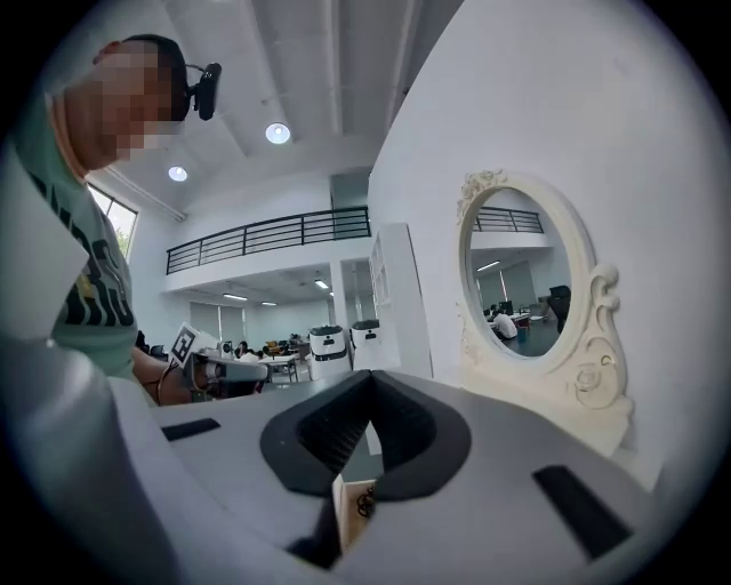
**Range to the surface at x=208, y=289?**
Approx. 3.82 metres

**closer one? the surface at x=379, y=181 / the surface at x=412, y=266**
The surface at x=412, y=266

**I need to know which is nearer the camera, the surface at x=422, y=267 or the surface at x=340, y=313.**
The surface at x=422, y=267

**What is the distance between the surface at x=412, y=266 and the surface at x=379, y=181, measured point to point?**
Approx. 1.58 metres

